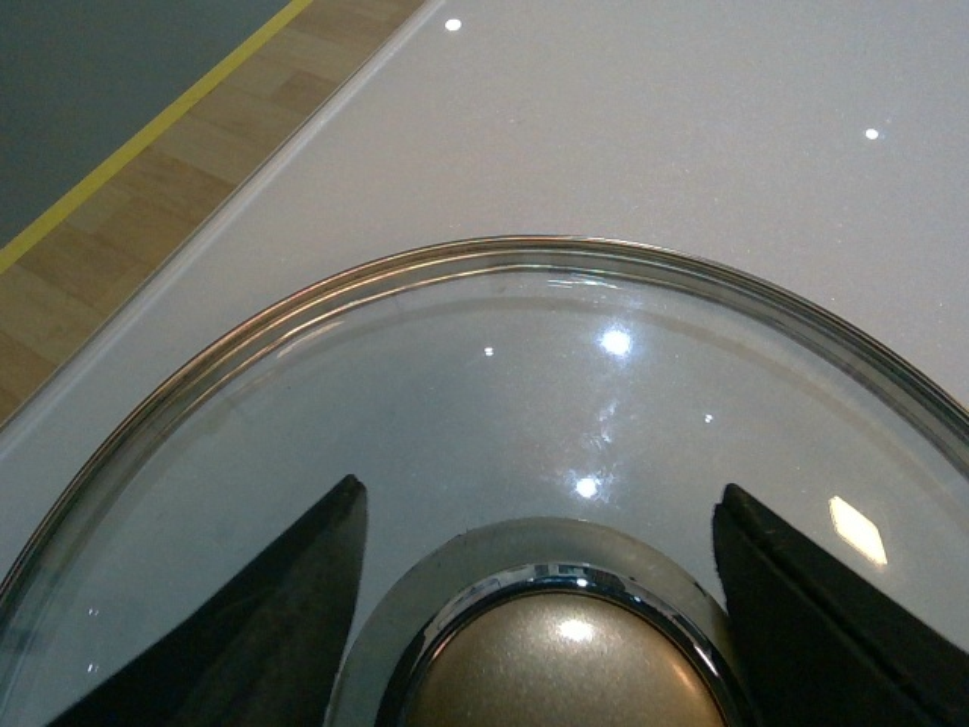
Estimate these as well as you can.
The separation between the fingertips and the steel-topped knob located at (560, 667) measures 3.5 cm.
